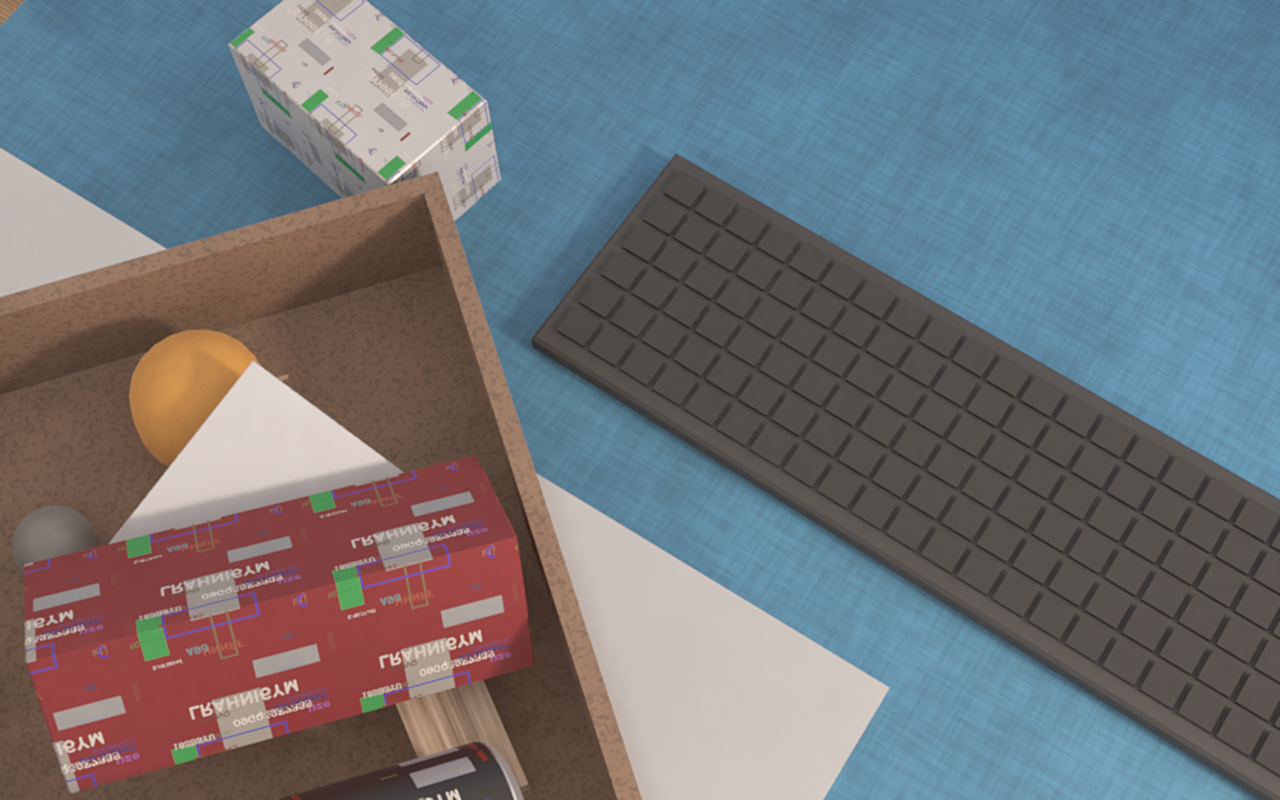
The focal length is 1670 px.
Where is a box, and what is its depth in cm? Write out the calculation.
Location: (365, 101)
Edge pixels: (264, 16), (474, 202)
Size in the image = sqrt((474 - 264)^2 + (202 - 16)^2) = 281 px
True size ≈ 13.9 cm
Distance from the camera = focal length * true size / size in the image = 1670 * 13.9 / 281 = 82.6 cm
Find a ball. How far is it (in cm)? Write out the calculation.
Location: (51, 535)
Edge pixels: (12, 547), (87, 520)
Size in the image = sqrt((87 - 12)^2 + (547 - 520)^2) = 80 px
True size ≈ 3.5 cm
Distance from the camera = focal length * true size / size in the image = 1670 * 3.5 / 80 = 73.1 cm
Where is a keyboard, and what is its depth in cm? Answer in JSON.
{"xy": [945, 460], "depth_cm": 79.7}
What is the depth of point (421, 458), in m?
0.814
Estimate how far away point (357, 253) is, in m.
0.820
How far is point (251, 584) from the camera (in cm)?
68.1
